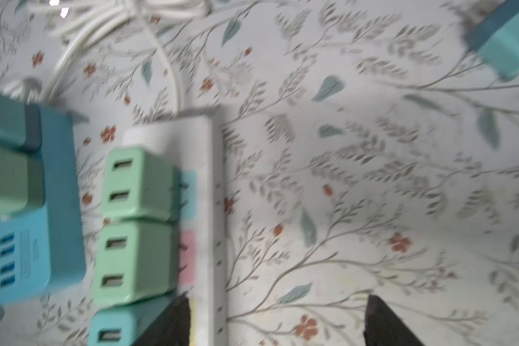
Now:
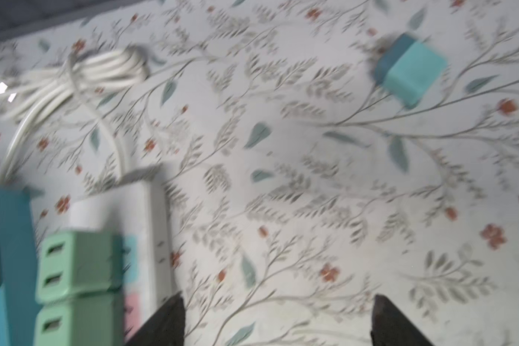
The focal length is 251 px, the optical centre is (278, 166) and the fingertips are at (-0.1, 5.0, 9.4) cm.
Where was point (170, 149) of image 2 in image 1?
[229, 91]
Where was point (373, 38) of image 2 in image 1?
[469, 0]
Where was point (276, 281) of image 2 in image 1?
[339, 244]
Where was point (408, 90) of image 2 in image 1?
[513, 57]
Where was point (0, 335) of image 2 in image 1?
[41, 254]
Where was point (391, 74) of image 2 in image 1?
[496, 37]
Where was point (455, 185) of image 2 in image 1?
out of view
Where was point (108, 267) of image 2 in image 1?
[169, 197]
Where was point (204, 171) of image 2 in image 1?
[265, 119]
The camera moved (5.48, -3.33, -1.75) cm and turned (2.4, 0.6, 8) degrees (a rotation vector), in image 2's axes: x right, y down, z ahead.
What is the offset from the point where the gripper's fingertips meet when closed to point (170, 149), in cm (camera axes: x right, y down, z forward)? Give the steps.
In image 1: (229, 91)
Lens distortion: small
Without the rotation = (229, 91) rotated by (-2.4, -0.6, -8) degrees = (218, 110)
Disparity in x = 218 - 170 = 48 px
Pixels from centre = 218 - 278 = -60 px
Depth = (focal length · move right - pixels from centre · move ahead) / disparity = (251 · 5.48 - (-60) · (-1.75)) / 48 = (1375.48 - 105) / 48 = 1270.48 / 48 = 26.5 cm
Right of the camera = (x - centre x) · depth / focal length = (170 - 278) · 26.5 / 251 = -11.4 cm
Down from the camera = (y - centre y) · depth / focal length = (149 - 166) · 26.5 / 251 = -1.8 cm
From the fingertips = (right, down, depth) - fingertips = (-11.4, -1.8, 26.5) - (-0.1, 5.0, 9.4) = (-11.3, -6.8, 17.1) cm
Would the fingertips close on that exact spot? no
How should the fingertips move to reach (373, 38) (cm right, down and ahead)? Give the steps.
In image 1: (469, 0)
Lens distortion: small
Without the rotation = (469, 0) rotated by (-2.4, -0.6, -8) degrees = (436, -8)
Disparity in x = 436 - 373 = 63 px
Pixels from centre = 436 - 278 = 158 px
Depth = (focal length · move right - pixels from centre · move ahead) / disparity = (251 · 5.48 - 158 · (-1.75)) / 63 = (1375.48 - (-276.5)) / 63 = 1651.98 / 63 = 26.2 cm
Right of the camera ≈ 10.0 cm
Down from the camera ≈ -12.6 cm
From the fingertips = (right, down, depth) - fingertips = (10.0, -12.6, 26.2) - (-0.1, 5.0, 9.4) = (10.1, -17.6, 16.8) cm
Would the fingertips close on that exact spot? no
